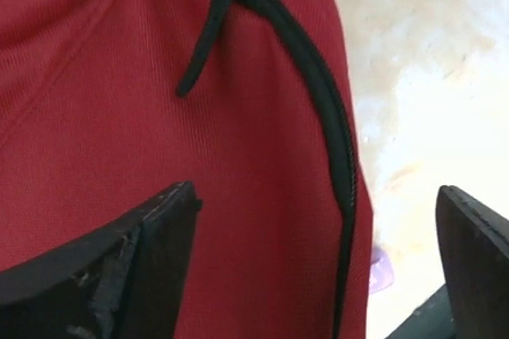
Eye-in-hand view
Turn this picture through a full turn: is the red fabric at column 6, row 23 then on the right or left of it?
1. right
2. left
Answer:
2. left
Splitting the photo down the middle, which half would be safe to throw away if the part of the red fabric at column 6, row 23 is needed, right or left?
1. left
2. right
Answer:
2. right
